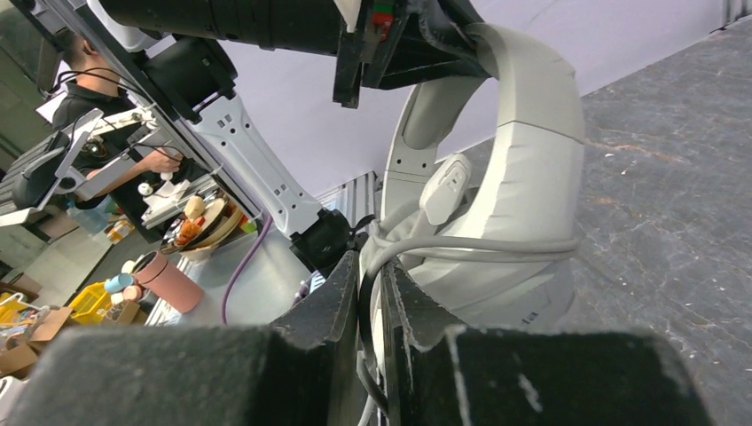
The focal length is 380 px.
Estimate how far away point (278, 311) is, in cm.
66.1
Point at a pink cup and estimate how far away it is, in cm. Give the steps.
Pixel: (158, 274)
Edge pixels: (157, 294), (178, 270)
Size in pixels = √((178 − 157)² + (294 − 270)²) = 32 px
Real size ≈ 6.1 cm
Depth = focal length × real size / size in pixels = 380 × 6.1 / 32 = 72.4 cm
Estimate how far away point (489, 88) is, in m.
0.757
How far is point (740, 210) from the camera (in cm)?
40.4
